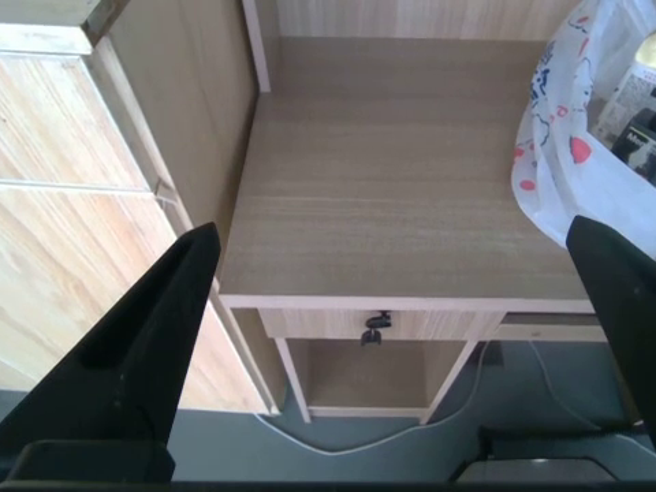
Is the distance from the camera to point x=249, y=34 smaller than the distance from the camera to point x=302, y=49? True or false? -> True
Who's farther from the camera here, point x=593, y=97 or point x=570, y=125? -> point x=593, y=97
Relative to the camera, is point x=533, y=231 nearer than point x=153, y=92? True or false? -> False
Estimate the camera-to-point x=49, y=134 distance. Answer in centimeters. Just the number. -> 34.9
